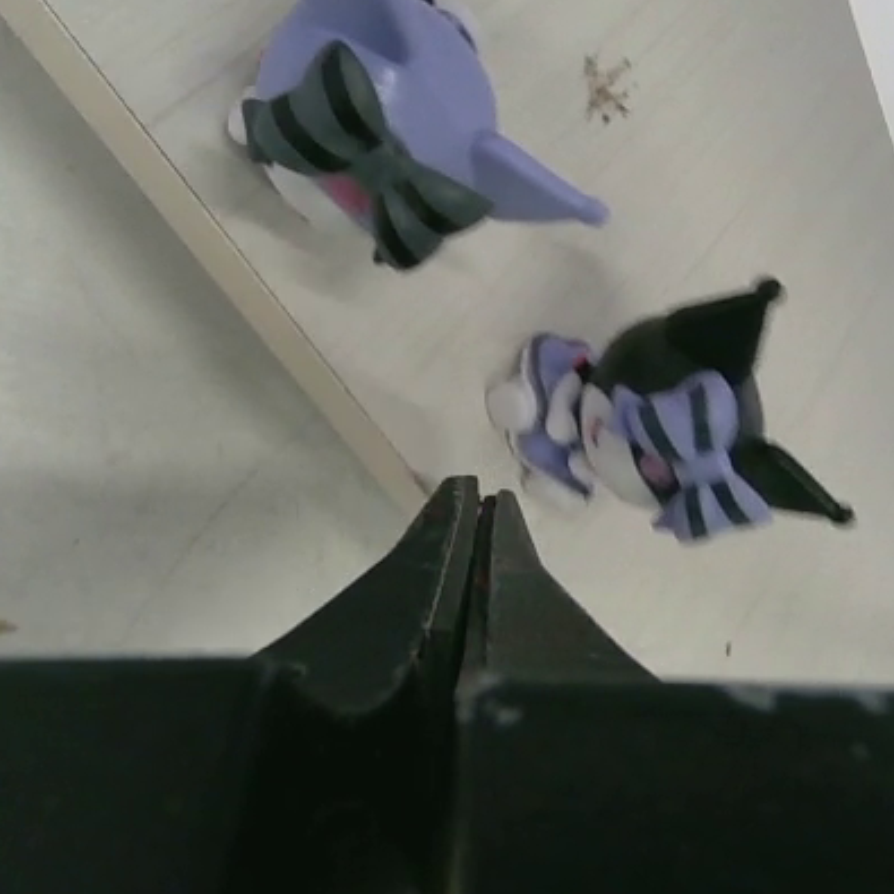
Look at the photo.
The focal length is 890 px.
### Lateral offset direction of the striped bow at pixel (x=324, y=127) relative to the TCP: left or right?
left

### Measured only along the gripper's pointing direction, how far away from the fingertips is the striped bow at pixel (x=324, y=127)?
~1.0 centimeters

